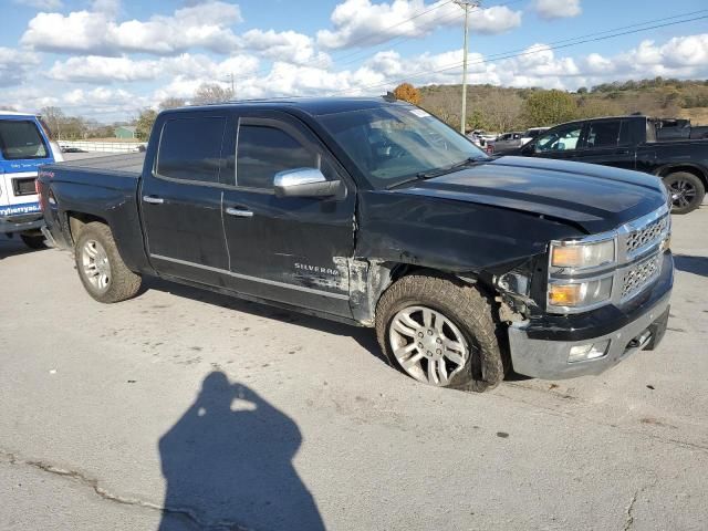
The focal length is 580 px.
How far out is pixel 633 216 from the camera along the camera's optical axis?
10.9 ft

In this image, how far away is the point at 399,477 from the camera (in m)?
3.00

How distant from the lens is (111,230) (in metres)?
5.69

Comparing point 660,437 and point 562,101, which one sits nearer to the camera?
point 660,437

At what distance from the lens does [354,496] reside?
287cm

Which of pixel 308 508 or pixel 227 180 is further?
pixel 227 180

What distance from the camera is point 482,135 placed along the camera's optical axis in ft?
133

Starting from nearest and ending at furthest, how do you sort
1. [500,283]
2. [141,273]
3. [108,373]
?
[500,283]
[108,373]
[141,273]

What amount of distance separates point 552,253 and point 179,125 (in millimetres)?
3385

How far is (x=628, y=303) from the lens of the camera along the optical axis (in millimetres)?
3414

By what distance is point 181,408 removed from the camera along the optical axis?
3.82m

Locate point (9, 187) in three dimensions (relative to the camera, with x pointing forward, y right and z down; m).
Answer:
(8.11, -4.80, -1.09)

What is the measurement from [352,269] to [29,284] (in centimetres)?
503

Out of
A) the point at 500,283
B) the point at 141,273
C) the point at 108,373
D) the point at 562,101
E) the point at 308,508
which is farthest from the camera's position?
the point at 562,101

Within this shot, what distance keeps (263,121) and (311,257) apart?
44.4 inches

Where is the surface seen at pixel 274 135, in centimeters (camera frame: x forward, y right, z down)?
(431, -59, -96)

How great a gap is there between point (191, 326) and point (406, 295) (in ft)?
7.99

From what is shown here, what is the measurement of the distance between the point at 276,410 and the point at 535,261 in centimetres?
185

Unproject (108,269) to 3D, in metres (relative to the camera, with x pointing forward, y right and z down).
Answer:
(5.88, -2.48, 0.04)

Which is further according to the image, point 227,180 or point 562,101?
point 562,101

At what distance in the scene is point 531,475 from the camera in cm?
297

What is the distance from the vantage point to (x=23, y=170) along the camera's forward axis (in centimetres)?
829

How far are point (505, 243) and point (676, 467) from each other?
4.67ft
